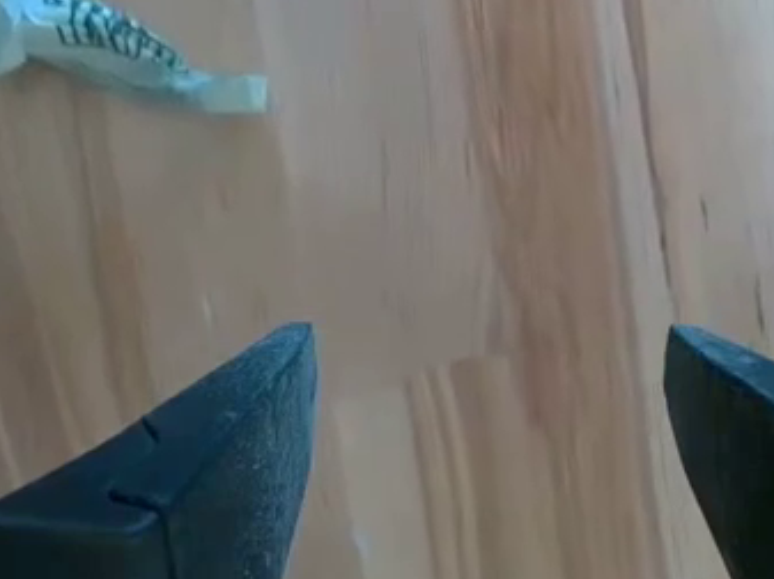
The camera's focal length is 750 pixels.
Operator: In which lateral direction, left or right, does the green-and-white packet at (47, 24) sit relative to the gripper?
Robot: left
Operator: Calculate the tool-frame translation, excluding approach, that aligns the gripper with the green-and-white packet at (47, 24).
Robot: 0.081 m to the left, 0.042 m up
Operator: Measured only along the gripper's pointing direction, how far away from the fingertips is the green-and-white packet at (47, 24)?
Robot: 0.047 m
